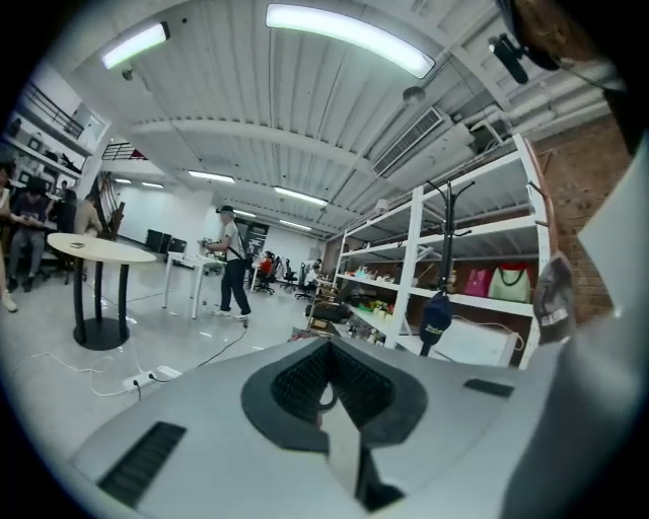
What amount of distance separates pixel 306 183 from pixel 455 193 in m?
3.17

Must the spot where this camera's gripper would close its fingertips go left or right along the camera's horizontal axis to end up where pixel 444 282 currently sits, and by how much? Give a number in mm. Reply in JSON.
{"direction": "right", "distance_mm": 647}

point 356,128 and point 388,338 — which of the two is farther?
point 356,128

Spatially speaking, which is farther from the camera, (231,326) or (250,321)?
(250,321)

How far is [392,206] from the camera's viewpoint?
2.83 metres

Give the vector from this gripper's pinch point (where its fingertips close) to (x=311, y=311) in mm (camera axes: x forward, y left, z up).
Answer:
(1842, 212, -622)

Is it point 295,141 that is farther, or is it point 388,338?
point 295,141

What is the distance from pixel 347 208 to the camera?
4.30 meters

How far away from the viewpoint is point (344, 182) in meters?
3.11

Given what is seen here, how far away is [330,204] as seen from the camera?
425.2cm

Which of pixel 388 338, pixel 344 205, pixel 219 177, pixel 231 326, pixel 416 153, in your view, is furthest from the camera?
pixel 344 205

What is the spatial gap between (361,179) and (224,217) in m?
2.59

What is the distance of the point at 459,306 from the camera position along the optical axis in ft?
4.06

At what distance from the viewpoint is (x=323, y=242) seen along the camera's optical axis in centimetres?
574.6

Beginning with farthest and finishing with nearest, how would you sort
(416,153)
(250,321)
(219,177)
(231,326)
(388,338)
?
(219,177) → (250,321) → (231,326) → (416,153) → (388,338)

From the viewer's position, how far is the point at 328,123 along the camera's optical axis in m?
1.69

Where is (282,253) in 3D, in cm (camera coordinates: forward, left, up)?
(538.5, 161.6, 23.8)

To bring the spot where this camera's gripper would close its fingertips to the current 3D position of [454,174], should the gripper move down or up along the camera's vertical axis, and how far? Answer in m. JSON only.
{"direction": "up", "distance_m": 1.127}

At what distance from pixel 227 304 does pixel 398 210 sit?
2722 millimetres

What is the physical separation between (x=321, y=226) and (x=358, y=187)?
269.4cm

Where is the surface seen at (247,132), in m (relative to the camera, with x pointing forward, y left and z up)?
(1.804, 1.230, 1.993)

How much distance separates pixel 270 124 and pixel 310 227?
12.844 feet

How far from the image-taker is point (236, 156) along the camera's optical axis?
2650 millimetres

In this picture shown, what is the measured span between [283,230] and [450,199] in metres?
5.31

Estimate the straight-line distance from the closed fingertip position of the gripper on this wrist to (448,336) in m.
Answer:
1.15

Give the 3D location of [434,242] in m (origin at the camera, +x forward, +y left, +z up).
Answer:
(1.115, -0.886, 0.147)

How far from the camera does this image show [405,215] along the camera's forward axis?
171.0 cm
